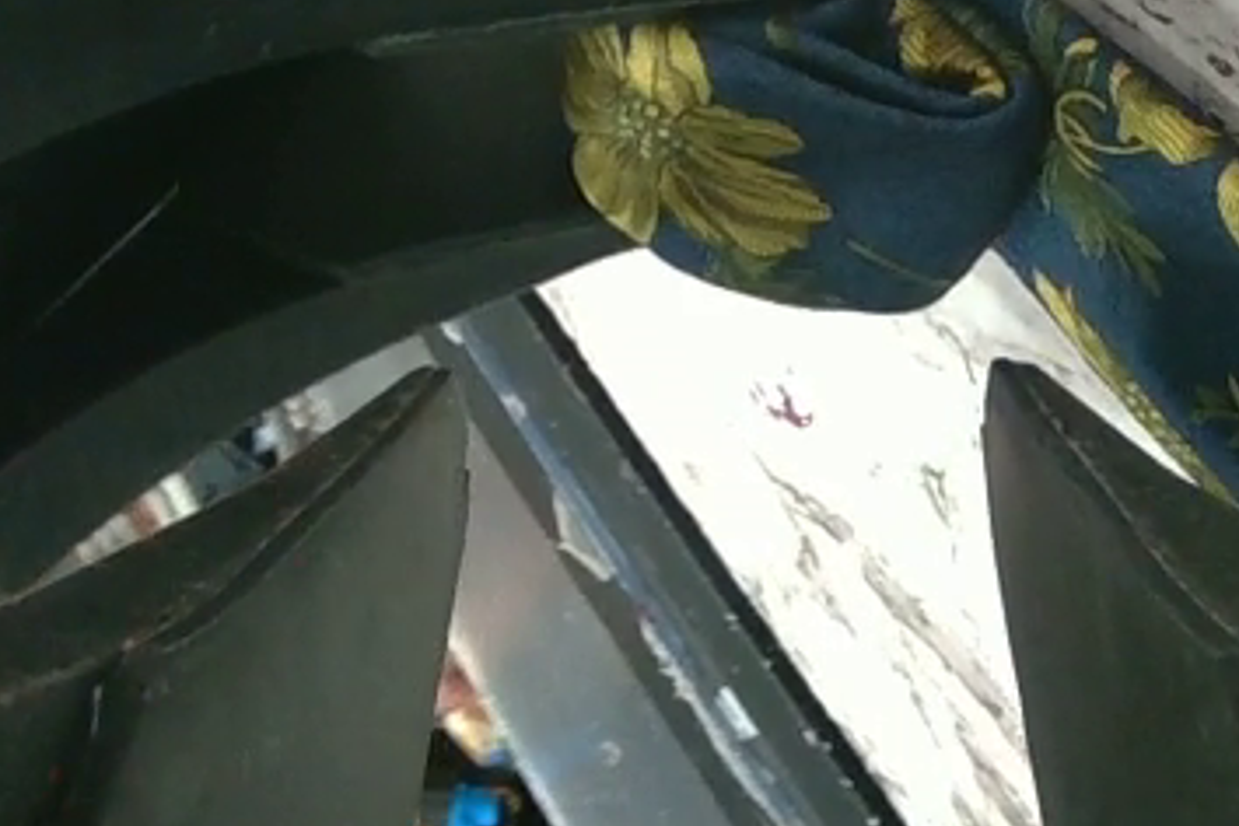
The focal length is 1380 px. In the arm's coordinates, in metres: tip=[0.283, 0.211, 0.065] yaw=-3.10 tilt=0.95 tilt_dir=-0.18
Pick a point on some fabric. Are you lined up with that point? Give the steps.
Fabric: pixel (834, 152)
Going straight down, the gripper lands at: (901, 295)
Offset right in the image ≈ -0.005 m
Offset up in the image ≈ 0.019 m
Image right, in the arm's axes = (cos(yaw), sin(yaw)) = (cos(-3.10), sin(-3.10)) = (-0.999, -0.042)
Image up, in the arm's axes = (-sin(yaw), cos(yaw)) = (0.042, -0.999)
Move = offset right × image right + offset up × image up = -0.005 × (-0.999, -0.042) + 0.019 × (0.042, -0.999) = (0.006, -0.019) m
Goal = tip + move = (0.283, 0.211) + (0.006, -0.019) = (0.289, 0.192) m
Distance to move = √(0.006² + (-0.019)²) = 0.01992 m
Lined up (within 0.02 m)? 0.01992 < 0.02, so yes
